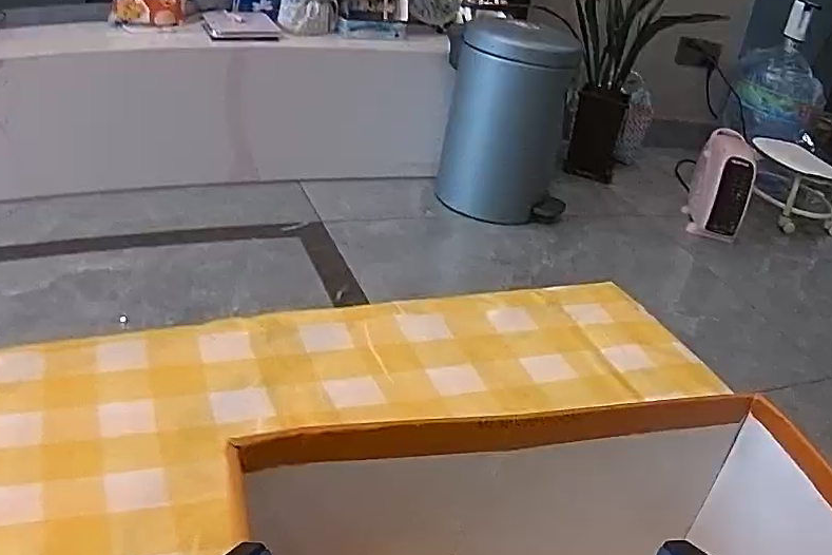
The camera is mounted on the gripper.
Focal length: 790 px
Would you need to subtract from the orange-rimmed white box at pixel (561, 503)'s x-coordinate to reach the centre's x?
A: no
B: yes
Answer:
B
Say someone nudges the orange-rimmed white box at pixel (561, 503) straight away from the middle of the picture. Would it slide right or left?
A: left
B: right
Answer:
B
